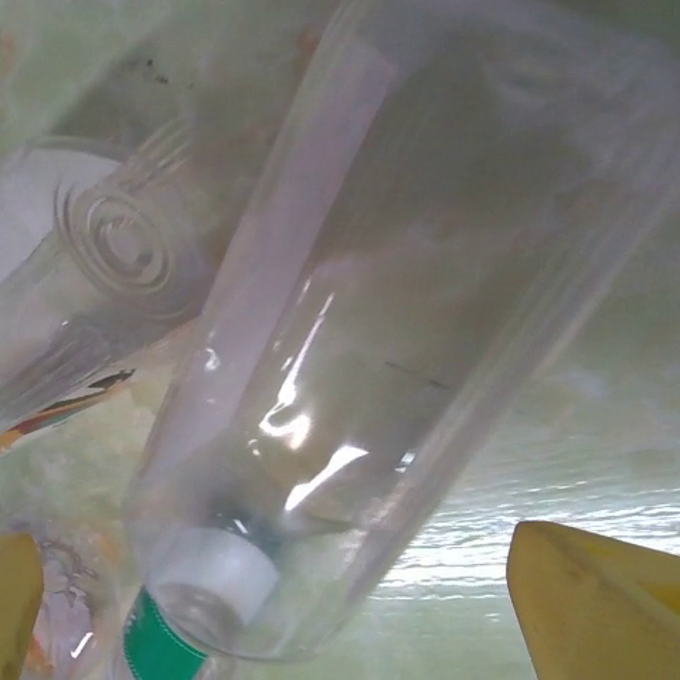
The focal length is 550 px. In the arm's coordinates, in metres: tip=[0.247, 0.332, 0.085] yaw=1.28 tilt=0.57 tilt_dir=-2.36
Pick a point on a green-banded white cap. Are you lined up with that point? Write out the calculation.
Green-banded white cap: pixel (163, 643)
Where the gripper would land: (397, 430)
Offset right in the picture ≈ -0.047 m
Offset up in the picture ≈ -0.052 m
Picture right, in the arm's axes = (cos(yaw), sin(yaw)) = (cos(1.28), sin(1.28)) = (0.287, 0.958)
Picture up, in the arm's axes = (-sin(yaw), cos(yaw)) = (-0.958, 0.287)
Move = offset right · picture right + offset up · picture up = -0.047 · (0.287, 0.958) + (-0.052) · (-0.958, 0.287) = (0.036, -0.060) m
Target = tip + move = (0.247, 0.332) + (0.036, -0.060) = (0.283, 0.272) m
Distance to move = √(0.036² + (-0.060)²) = 0.070 m
Lined up (within 0.02 m)? 0.070 ≥ 0.02, so no
